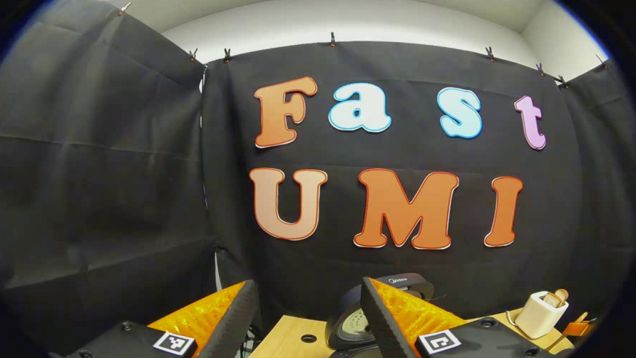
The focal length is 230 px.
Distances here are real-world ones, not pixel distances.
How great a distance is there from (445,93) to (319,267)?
0.902 m

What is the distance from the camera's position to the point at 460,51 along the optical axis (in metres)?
0.718

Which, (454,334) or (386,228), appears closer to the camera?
(454,334)

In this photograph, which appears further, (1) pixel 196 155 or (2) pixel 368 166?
(1) pixel 196 155

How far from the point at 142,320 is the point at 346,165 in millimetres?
951

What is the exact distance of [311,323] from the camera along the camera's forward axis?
0.733 metres

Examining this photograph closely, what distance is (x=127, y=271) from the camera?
0.458 meters

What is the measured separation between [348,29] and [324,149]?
66.7cm

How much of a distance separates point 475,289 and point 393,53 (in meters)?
1.126

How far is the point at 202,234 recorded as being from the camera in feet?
2.856

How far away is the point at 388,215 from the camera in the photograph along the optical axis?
0.734 metres

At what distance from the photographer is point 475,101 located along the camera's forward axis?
69.3 centimetres

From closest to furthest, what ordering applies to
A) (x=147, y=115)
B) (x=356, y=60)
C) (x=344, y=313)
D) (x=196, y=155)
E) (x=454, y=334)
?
(x=454, y=334), (x=344, y=313), (x=147, y=115), (x=356, y=60), (x=196, y=155)

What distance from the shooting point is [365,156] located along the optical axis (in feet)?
2.532

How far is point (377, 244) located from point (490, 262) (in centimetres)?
49.7

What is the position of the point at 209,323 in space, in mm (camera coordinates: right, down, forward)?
(-54, 83, 84)

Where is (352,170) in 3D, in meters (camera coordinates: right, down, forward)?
(0.119, -0.035, 0.771)

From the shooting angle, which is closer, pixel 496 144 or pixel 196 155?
pixel 496 144

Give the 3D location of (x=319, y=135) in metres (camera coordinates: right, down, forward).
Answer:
(0.008, -0.181, 0.814)

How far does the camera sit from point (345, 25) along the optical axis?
82.6 cm

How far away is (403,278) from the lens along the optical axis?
0.361 meters

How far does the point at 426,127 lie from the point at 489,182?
334 millimetres

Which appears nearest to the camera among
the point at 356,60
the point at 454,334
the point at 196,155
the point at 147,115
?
the point at 454,334
